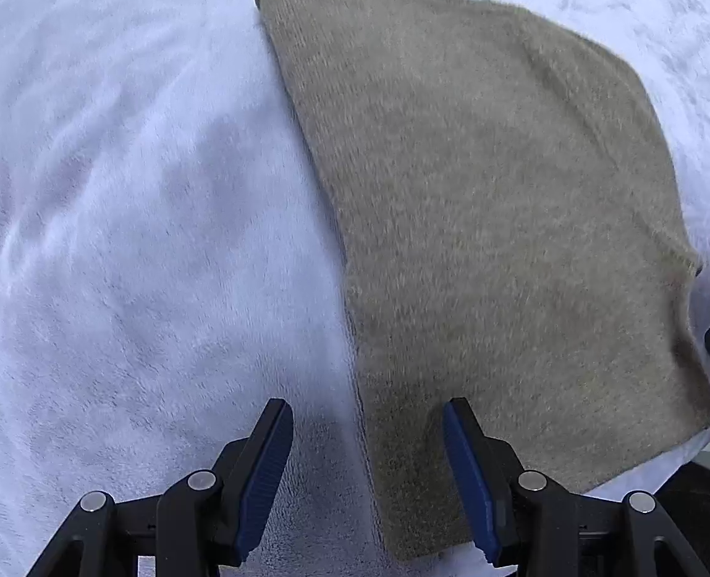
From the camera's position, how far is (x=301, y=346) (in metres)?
0.161

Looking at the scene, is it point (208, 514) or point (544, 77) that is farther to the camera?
point (544, 77)

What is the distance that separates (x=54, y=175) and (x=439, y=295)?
200 mm

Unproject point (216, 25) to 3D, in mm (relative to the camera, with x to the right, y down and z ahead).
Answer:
(-80, -153, 172)

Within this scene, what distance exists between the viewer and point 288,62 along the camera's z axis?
15.2cm

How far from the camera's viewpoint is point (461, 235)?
14.0 centimetres

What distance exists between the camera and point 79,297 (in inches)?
5.76

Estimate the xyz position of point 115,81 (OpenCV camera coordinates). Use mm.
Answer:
(-134, -118, 159)

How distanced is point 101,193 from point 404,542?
0.211m

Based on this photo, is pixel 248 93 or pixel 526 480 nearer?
pixel 526 480

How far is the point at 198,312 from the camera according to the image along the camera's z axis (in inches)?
6.15

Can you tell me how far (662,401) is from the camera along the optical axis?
0.528 feet

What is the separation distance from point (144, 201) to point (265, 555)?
0.578 ft

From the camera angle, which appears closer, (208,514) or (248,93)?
(208,514)

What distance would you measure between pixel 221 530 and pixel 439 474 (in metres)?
0.094

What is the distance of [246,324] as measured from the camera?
0.159 meters

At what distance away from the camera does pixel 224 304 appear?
0.520ft
